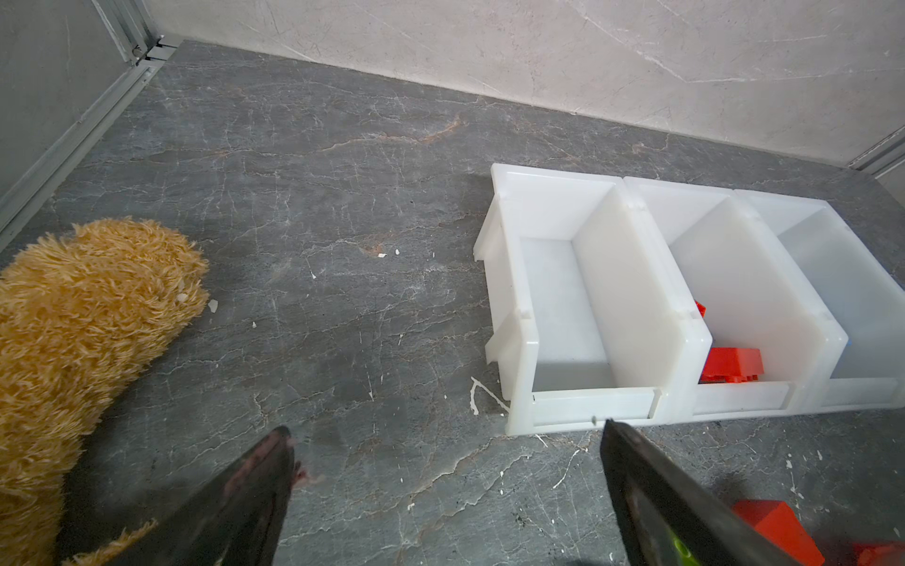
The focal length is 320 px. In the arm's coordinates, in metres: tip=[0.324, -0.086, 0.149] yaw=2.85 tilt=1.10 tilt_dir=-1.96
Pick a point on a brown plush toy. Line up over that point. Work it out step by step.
Brown plush toy: pixel (102, 293)
Where the gripper would land: (413, 485)
Offset right in the image ≈ -0.158 m
Offset up in the image ≈ 0.065 m
Image right, in the arm's axes = (cos(yaw), sin(yaw)) = (cos(2.85), sin(2.85)) = (-0.958, 0.287)
Image up, in the arm's axes = (-sin(yaw), cos(yaw)) = (-0.287, -0.958)
Move = offset right · image right + offset up · image up = -0.158 · (-0.958, 0.287) + 0.065 · (-0.287, -0.958) = (0.133, -0.108) m
New position = tip + move = (0.324, -0.086) + (0.133, -0.108) = (0.457, -0.194) m
Distance to move = √(0.133² + (-0.108)²) = 0.171 m
Lined up already (within 0.02 m)? 0.171 ≥ 0.02, so no
